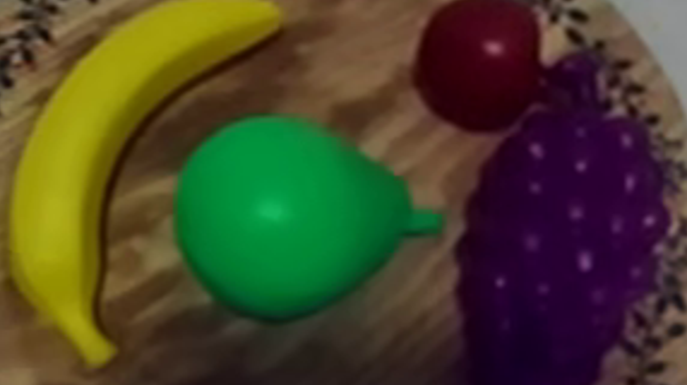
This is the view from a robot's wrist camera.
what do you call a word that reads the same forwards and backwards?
a palindrome
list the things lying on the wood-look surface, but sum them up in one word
Fruit
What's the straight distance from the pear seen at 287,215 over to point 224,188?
21 millimetres
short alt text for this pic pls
Colorful toy fruit on a wood-patterned surface
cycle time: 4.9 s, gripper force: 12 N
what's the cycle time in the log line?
The cycle time is 4.9 s.
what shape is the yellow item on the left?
long and curved, like a crescent
